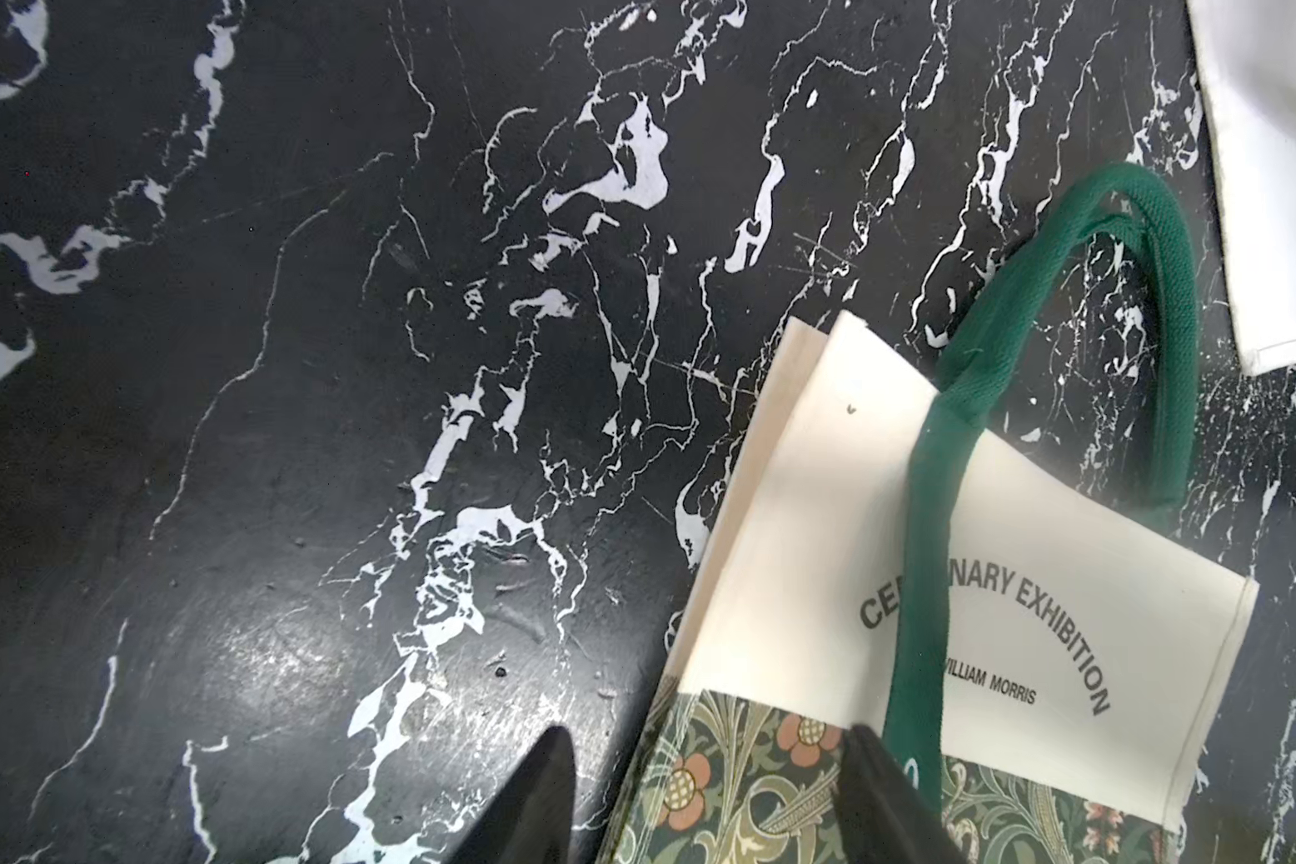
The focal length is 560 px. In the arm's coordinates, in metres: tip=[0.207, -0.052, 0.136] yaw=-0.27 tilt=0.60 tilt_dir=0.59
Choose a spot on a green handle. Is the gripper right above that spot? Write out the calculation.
Green handle: pixel (981, 353)
Spot straight below the gripper: (576, 576)
Offset right in the image ≈ 0.171 m
Offset up in the image ≈ 0.082 m
Image right, in the arm's axes = (cos(yaw), sin(yaw)) = (cos(-0.27), sin(-0.27)) = (0.964, -0.267)
Image up, in the arm's axes = (-sin(yaw), cos(yaw)) = (0.267, 0.964)
Move = offset right · image right + offset up · image up = 0.171 · (0.964, -0.267) + 0.082 · (0.267, 0.964) = (0.187, 0.033) m
New position = tip + move = (0.207, -0.052) + (0.187, 0.033) = (0.394, -0.019) m
Length of the move = √(0.187² + 0.033²) = 0.190 m
Lined up (within 0.02 m)? 0.190 ≥ 0.02, so no
